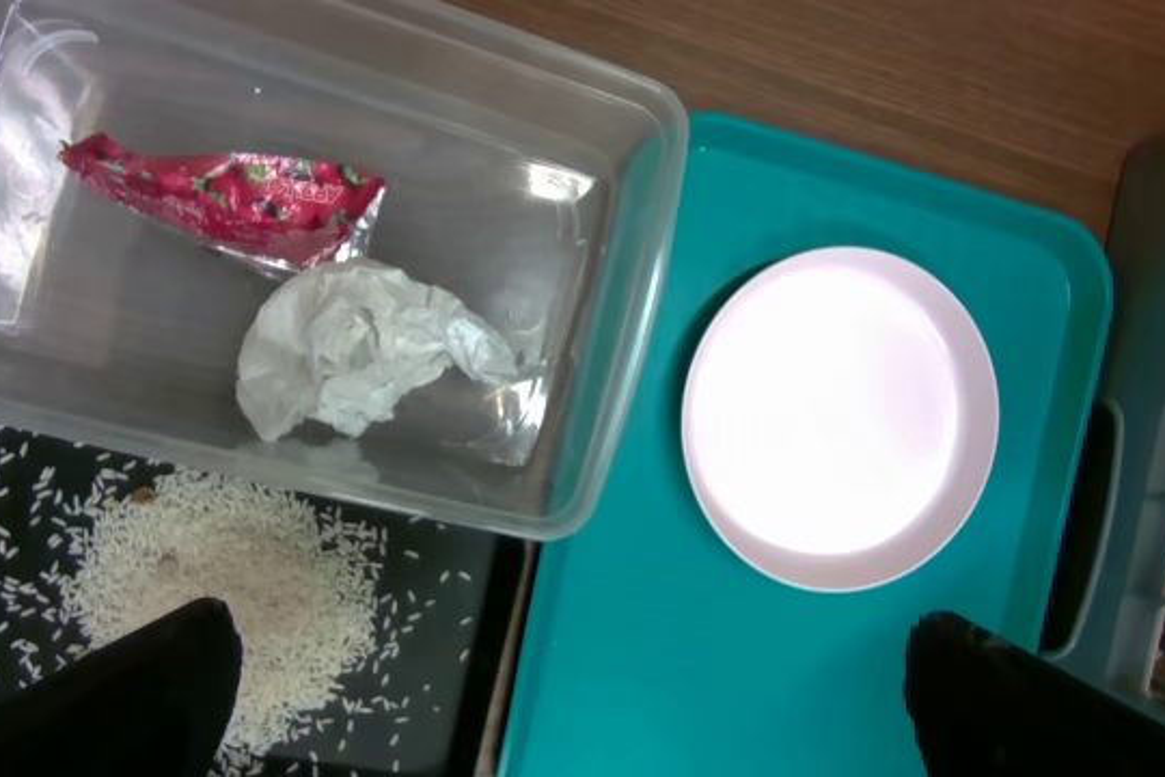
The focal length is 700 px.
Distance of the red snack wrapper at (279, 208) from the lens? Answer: ~326 millimeters.
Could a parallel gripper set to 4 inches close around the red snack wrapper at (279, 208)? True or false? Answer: True.
